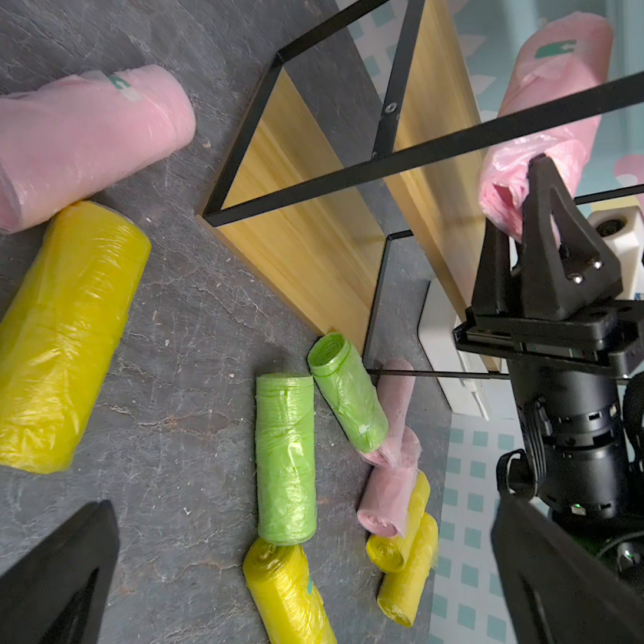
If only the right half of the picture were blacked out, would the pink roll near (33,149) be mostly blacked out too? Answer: no
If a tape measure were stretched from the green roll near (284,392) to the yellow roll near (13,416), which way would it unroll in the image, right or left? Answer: left
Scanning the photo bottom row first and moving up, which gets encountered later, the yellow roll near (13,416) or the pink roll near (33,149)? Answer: the pink roll
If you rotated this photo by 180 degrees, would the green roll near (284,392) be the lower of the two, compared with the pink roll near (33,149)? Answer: no
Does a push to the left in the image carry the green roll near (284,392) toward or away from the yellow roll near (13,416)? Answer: toward
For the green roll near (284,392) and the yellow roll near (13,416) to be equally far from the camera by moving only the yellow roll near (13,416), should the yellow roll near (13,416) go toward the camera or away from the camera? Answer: away from the camera
